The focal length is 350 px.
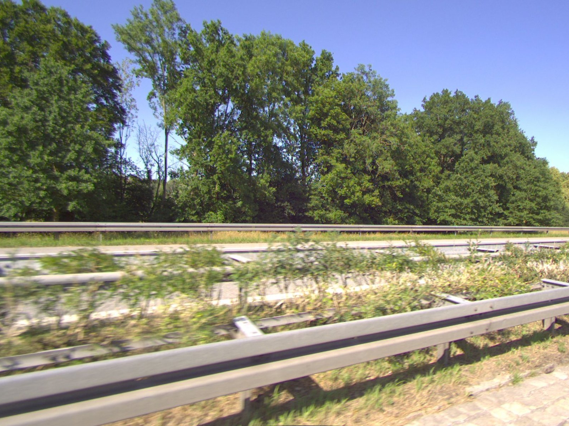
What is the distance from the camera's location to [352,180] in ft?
144

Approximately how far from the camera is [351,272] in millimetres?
3486

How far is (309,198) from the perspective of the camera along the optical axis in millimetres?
44122

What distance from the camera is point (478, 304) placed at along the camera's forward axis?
289 cm

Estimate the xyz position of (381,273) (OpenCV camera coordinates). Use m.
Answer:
(1.02, 0.61, 3.62)

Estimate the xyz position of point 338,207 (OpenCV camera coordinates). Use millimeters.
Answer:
(6962, -637, 44855)

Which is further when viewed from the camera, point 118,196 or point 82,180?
point 118,196

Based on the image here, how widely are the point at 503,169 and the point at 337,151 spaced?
93.6ft

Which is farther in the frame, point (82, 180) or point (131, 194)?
point (131, 194)

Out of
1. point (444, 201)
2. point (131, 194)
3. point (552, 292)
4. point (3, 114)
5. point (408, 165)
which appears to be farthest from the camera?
point (408, 165)

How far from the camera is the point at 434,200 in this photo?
4815 centimetres

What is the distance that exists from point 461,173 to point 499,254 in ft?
154

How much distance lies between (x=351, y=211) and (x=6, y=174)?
117 feet

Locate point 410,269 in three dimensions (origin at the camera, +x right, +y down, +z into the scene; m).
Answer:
(1.44, 0.62, 3.90)

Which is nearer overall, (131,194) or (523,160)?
(131,194)

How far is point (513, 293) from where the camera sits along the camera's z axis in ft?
10.4

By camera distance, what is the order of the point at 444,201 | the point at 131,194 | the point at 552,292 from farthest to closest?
the point at 444,201, the point at 131,194, the point at 552,292

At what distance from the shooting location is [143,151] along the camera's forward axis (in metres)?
44.6

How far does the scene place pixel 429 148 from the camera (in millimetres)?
55688

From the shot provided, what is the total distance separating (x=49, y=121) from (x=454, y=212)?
47481 mm

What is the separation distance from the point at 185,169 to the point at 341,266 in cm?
3392

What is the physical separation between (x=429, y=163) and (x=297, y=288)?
5710 cm

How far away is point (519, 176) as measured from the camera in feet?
182
